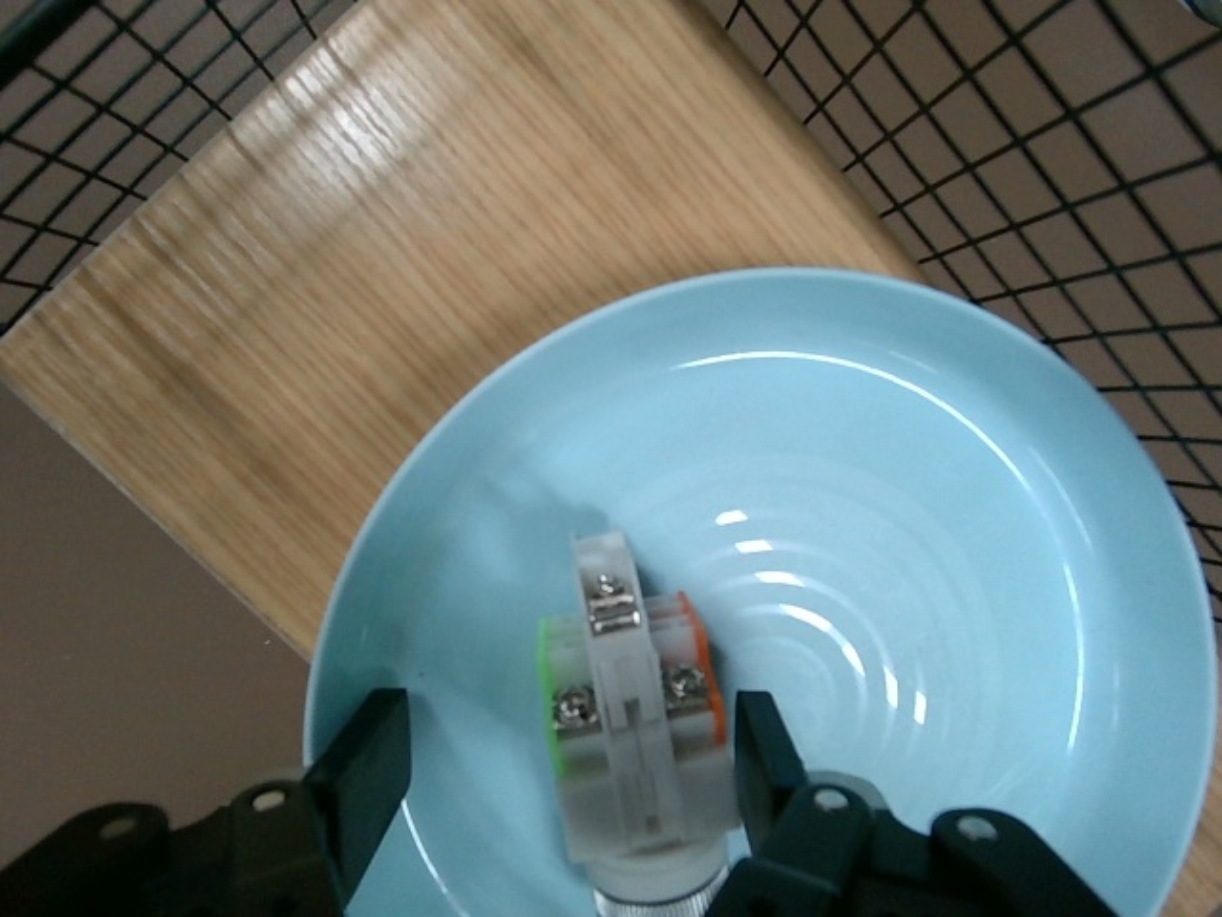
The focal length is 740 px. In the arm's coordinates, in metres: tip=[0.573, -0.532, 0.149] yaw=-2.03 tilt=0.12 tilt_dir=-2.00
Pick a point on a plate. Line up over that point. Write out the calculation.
Plate: at (923, 539)
Going straight down, the gripper lands at: (570, 746)
Error right in the image: about 0.078 m
Error up in the image: about 0.045 m
Image right, in the arm's axes = (cos(yaw), sin(yaw)) = (cos(-2.03), sin(-2.03)) = (-0.443, -0.896)
Image up, in the arm's axes = (-sin(yaw), cos(yaw)) = (0.896, -0.443)
Move = error right * image right + error up * image up = 0.078 * (-0.443, -0.896) + 0.045 * (0.896, -0.443) = (0.006, -0.090) m
Target = tip + move = (0.573, -0.532) + (0.006, -0.090) = (0.579, -0.622) m
Distance to move = sqrt(0.006^2 + (-0.090)^2) = 0.090 m
Lined up already (within 0.02 m)? 0.090 >= 0.02, so no
